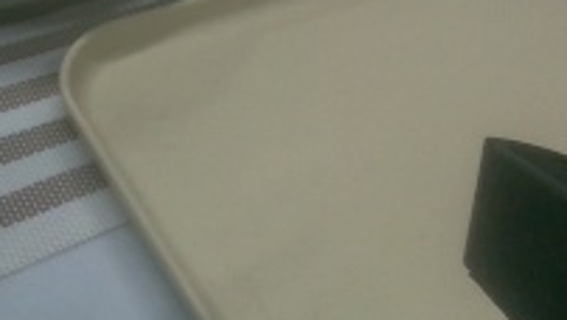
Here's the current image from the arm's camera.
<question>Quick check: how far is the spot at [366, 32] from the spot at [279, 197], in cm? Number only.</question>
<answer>10</answer>
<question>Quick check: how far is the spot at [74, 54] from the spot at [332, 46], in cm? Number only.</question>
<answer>10</answer>
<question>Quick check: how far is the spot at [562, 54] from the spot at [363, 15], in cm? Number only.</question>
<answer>8</answer>
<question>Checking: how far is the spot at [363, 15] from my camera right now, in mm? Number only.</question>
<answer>268</answer>
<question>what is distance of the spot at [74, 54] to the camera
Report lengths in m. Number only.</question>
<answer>0.20</answer>
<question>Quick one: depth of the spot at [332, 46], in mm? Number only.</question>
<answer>250</answer>
